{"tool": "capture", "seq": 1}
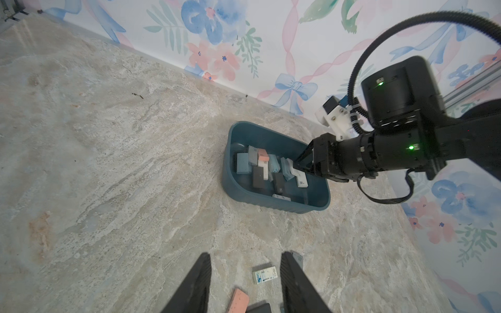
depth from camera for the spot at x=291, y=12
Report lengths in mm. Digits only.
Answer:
419
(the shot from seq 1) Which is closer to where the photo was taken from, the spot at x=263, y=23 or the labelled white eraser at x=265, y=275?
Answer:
labelled white eraser at x=265, y=275
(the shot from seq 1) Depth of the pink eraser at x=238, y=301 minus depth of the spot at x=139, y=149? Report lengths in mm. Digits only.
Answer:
-56
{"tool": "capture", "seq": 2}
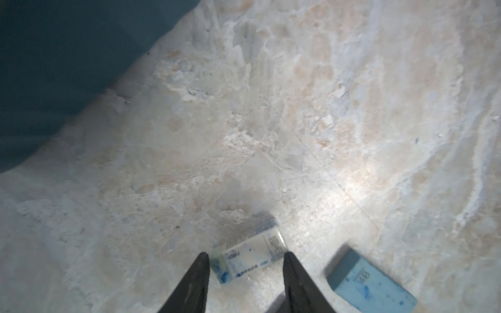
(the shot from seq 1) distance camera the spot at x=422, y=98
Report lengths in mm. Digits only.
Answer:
193
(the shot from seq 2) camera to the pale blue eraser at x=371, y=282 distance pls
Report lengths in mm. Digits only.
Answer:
99
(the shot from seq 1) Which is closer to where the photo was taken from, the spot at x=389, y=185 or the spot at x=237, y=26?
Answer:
spot at x=237, y=26
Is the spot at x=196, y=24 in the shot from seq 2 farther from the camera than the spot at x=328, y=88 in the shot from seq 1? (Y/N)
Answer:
N
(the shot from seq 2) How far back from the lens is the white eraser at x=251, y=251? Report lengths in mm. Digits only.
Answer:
93
